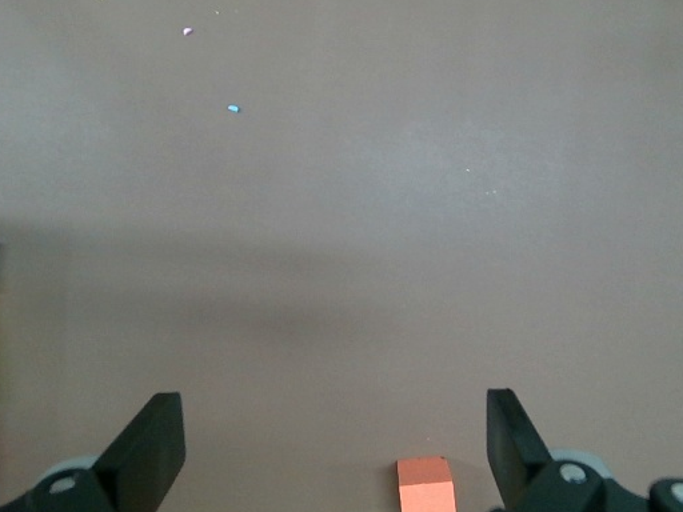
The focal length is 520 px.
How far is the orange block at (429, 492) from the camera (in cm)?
59.1
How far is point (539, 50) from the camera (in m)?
0.615
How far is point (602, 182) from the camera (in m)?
0.618
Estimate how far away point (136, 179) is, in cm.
61.4
